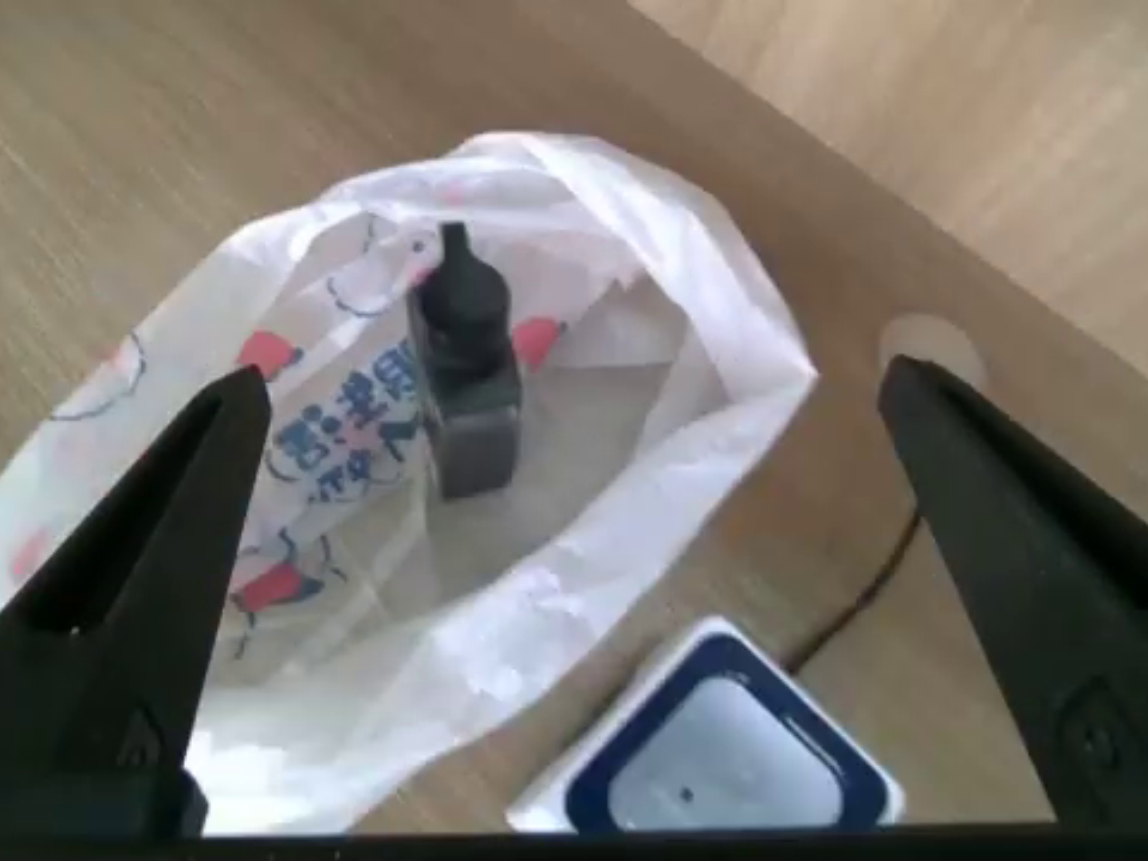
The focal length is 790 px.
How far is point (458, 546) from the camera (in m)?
0.365
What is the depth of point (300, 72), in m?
0.409
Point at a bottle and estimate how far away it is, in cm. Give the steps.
Position in the image: (460, 297)
Edge pixels: (419, 365), (513, 352)
Size in pixels = √((513 - 419)² + (365 - 352)²) = 95 px
Physical size ≈ 3.8 cm
Depth = focal length · physical size / size in pixels = 790 · 3.8 / 95 = 31.6 cm
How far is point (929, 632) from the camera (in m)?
0.334
